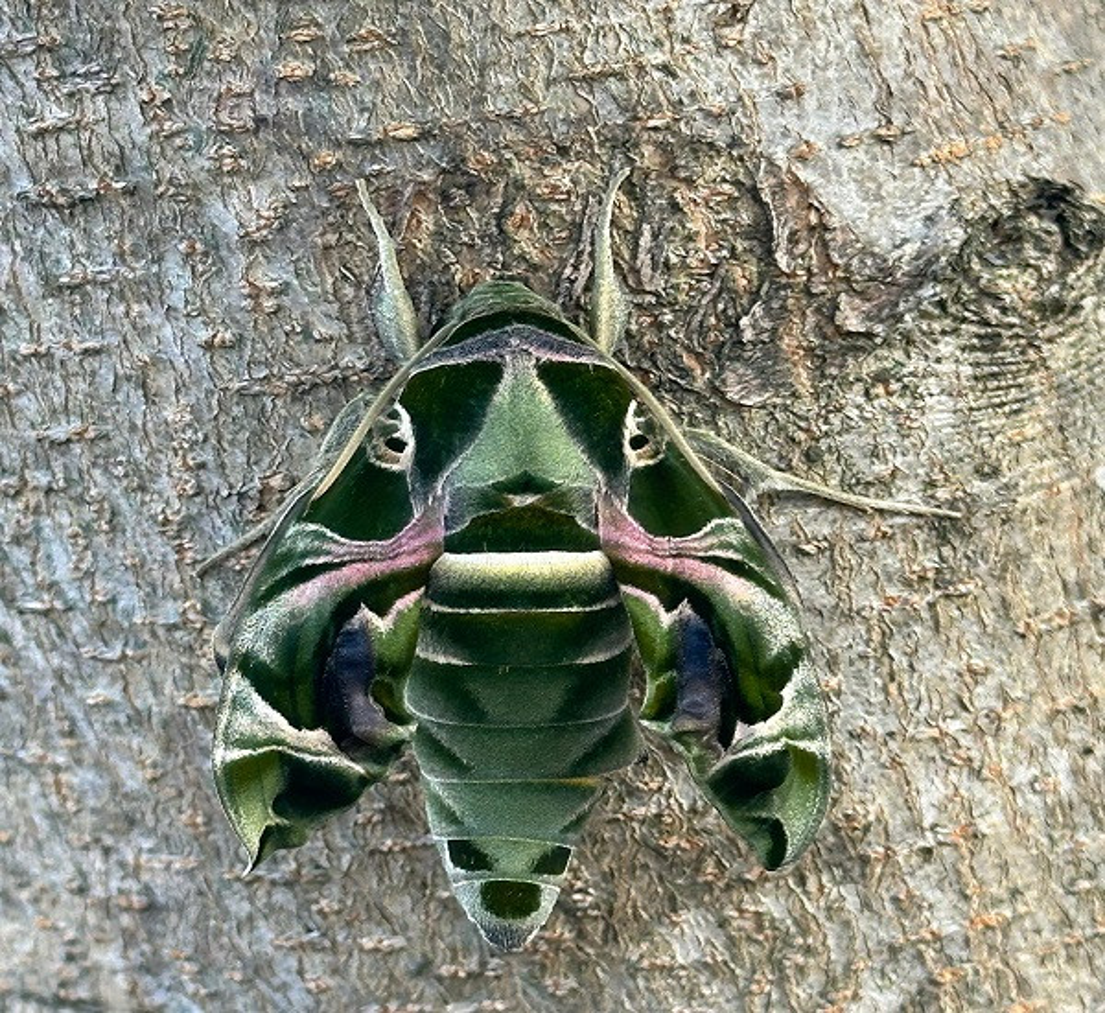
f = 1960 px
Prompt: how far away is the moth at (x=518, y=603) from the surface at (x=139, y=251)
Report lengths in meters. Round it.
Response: 0.04

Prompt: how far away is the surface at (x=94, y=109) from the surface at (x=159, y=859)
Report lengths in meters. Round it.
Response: 0.07

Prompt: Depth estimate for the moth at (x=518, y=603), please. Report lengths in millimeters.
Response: 160

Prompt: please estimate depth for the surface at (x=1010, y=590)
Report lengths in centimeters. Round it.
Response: 17

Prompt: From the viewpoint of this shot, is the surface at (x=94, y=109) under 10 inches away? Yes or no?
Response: Yes

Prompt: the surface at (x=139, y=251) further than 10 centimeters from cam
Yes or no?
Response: Yes

